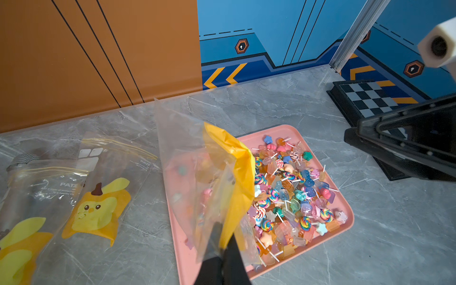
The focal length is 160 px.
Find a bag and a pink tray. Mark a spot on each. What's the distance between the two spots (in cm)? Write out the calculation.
Bag: at (105, 189), depth ≈ 30.4 cm
Pink tray: at (186, 255), depth ≈ 30.2 cm
Gap in the image plane ≈ 19.4 cm
Depth gap = 30.4 − 30.2 = 0.2 cm
Total distance = √(gap in the image plane² + depth gap²) = √(19.4² + 0.2²) = 19.4 cm
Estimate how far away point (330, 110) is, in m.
0.53
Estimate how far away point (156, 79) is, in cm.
48.5
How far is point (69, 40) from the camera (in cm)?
34.6
